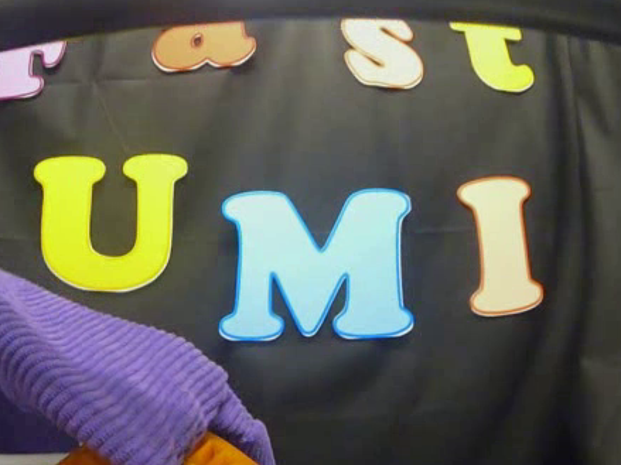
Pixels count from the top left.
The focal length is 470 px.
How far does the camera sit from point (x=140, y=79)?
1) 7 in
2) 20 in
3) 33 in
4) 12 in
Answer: 3) 33 in
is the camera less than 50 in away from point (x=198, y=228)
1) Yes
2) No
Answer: 1) Yes
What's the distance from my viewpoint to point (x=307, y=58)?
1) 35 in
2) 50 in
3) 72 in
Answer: 1) 35 in
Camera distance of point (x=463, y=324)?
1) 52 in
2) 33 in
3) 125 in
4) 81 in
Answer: 2) 33 in
